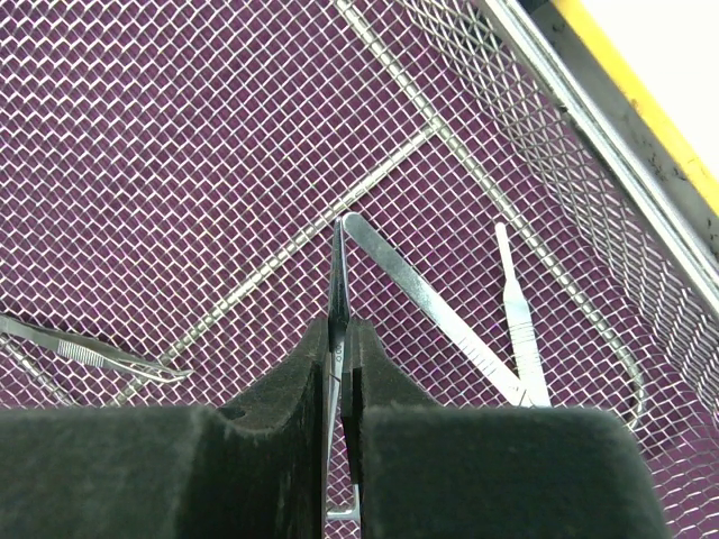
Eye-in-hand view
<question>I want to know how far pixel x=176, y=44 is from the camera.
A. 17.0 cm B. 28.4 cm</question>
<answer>A. 17.0 cm</answer>
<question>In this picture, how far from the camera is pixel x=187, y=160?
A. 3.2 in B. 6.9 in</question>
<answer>B. 6.9 in</answer>
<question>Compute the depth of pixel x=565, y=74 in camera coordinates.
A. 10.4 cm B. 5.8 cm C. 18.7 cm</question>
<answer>A. 10.4 cm</answer>
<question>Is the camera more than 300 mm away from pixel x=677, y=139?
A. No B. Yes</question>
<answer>A. No</answer>
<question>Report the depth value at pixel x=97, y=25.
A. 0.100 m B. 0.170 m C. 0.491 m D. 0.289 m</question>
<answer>B. 0.170 m</answer>
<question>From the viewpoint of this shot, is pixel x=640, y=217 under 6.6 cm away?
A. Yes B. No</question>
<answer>B. No</answer>
